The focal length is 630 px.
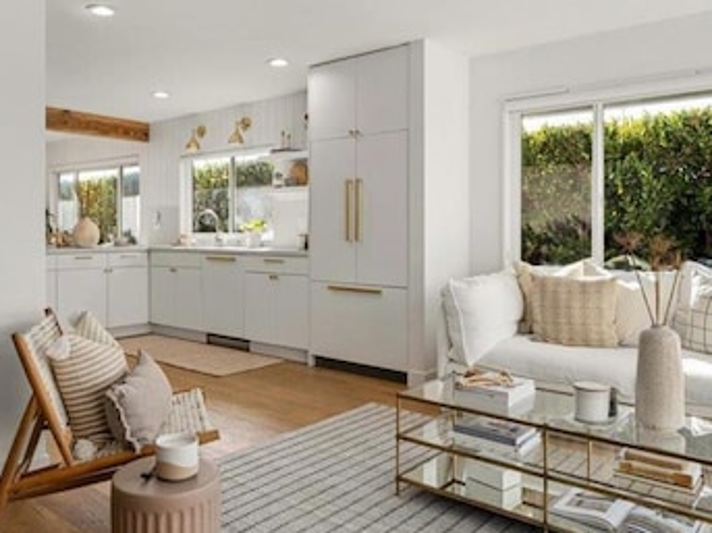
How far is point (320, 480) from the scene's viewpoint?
276 cm

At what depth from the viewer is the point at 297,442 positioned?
3.21 meters

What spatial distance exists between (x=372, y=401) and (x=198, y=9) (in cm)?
261

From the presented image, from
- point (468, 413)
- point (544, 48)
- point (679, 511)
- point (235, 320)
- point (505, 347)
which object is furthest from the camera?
point (235, 320)

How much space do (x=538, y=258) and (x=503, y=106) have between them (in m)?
1.12

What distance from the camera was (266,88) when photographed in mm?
5568

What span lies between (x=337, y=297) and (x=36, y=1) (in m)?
2.94

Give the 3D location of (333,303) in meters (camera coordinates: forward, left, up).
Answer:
(4.82, 0.19, -0.28)

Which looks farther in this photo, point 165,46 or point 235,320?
point 235,320

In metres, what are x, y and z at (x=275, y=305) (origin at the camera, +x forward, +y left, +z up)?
(5.23, 0.69, -0.33)

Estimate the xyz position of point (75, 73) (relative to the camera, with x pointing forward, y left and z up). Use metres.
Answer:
(4.86, 2.31, 1.59)

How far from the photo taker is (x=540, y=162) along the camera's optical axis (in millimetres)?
4604

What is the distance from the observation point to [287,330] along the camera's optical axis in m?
5.14

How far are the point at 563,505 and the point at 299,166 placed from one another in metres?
3.97

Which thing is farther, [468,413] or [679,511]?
[468,413]

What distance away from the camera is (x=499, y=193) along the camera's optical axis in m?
4.70

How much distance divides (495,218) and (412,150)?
2.80ft

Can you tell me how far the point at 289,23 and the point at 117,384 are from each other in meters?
2.63

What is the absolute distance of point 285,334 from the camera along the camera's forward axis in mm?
5155

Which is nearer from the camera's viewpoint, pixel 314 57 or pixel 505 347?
pixel 505 347

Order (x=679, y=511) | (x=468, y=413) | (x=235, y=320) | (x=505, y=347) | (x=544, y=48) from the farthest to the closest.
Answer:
1. (x=235, y=320)
2. (x=544, y=48)
3. (x=505, y=347)
4. (x=468, y=413)
5. (x=679, y=511)

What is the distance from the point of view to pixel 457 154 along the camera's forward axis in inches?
185

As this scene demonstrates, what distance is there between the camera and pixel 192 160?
683cm
